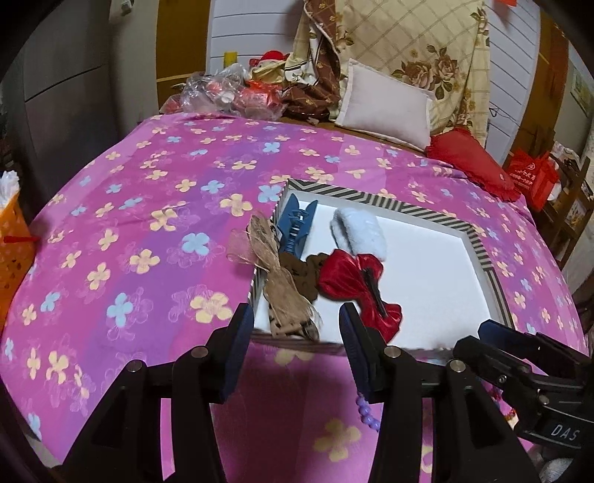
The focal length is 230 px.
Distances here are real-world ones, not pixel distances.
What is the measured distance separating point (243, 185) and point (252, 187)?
0.054 feet

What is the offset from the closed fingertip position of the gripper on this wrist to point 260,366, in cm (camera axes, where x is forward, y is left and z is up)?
(5.1, 3.2, -6.8)

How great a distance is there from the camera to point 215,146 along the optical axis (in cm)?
46.3

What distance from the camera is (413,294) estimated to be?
0.823 feet

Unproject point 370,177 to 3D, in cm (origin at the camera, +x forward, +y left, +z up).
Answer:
(41.4, -14.2, 14.1)

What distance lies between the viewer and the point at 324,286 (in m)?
0.22

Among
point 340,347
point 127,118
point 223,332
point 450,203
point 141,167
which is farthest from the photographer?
point 127,118

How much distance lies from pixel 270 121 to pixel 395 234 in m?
0.58

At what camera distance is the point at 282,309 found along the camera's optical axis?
6.55 inches

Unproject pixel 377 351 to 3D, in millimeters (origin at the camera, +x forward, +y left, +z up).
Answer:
(80, -31, -40)

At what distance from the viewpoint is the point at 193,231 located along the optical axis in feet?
0.92

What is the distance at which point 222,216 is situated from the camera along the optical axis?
303mm

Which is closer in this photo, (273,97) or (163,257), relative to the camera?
(163,257)

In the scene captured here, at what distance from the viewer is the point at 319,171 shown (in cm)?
42.4

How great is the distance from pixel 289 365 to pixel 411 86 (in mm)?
1144

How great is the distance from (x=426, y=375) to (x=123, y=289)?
285mm

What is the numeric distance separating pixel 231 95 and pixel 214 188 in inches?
24.20

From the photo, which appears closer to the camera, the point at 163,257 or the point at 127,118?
the point at 163,257

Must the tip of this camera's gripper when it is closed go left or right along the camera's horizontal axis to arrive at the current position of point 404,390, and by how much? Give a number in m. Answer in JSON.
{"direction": "right", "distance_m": 0.035}

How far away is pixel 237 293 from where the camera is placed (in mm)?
229

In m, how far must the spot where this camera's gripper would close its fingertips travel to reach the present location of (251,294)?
0.07

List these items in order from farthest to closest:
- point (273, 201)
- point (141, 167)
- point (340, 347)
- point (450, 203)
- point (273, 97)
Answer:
point (273, 97), point (450, 203), point (141, 167), point (273, 201), point (340, 347)

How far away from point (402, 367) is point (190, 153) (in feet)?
1.69

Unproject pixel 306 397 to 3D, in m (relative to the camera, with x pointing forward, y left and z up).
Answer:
(0.166, -0.008, -0.126)

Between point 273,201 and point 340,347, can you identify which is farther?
point 273,201

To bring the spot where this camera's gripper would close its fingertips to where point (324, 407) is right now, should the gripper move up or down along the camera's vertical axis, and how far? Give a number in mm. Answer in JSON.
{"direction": "down", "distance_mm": 100}

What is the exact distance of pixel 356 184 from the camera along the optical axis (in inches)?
15.46
